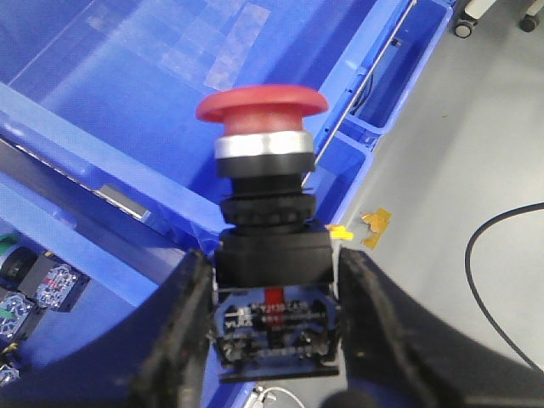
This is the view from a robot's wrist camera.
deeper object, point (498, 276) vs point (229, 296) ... point (498, 276)
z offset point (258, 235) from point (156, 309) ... 0.027 m
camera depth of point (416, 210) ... 1.262 m
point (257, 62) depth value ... 0.482 m
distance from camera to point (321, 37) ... 0.503 m
